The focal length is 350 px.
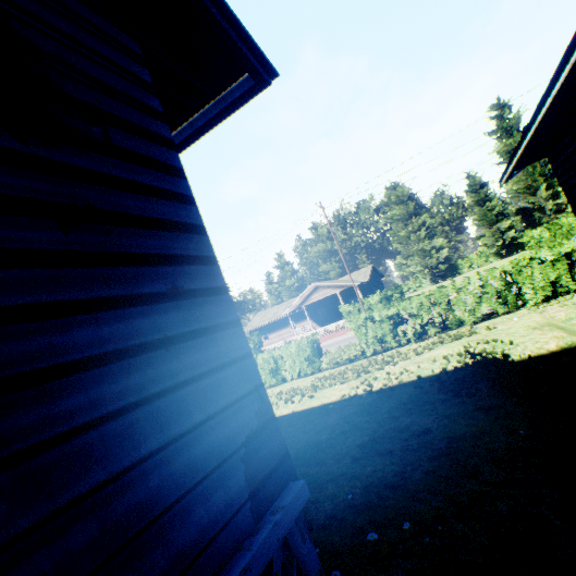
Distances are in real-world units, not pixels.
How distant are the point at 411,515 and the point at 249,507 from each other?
1.56 meters

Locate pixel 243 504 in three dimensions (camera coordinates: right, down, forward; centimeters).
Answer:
(-23, 115, 185)

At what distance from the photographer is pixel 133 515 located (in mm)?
1365

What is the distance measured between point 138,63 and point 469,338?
8.03 m

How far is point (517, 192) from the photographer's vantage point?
232ft

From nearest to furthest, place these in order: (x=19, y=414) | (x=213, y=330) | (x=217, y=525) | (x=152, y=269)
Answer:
(x=19, y=414)
(x=217, y=525)
(x=152, y=269)
(x=213, y=330)

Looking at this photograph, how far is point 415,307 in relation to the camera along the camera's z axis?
1430cm

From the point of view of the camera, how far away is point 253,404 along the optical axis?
7.30 feet

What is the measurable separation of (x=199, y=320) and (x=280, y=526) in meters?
1.21

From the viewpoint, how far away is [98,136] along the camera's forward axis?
1.98 meters

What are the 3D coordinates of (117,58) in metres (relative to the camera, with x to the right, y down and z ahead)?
(-1.17, -1.57, 2.40)

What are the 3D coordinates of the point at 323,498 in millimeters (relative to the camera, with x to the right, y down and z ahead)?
(364, 2115, 3491)

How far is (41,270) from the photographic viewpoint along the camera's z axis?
143 cm

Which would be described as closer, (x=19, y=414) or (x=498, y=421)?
(x=19, y=414)

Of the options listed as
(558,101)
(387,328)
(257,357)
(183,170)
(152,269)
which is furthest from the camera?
(257,357)

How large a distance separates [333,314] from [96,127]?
47.6 meters

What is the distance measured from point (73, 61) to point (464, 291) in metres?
14.1

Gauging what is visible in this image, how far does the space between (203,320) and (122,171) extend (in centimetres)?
98

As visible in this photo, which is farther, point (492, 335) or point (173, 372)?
point (492, 335)

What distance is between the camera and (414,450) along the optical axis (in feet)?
12.2

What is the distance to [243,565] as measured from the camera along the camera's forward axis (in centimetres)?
158

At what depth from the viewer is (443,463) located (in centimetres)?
326

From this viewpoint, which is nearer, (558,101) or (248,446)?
(248,446)
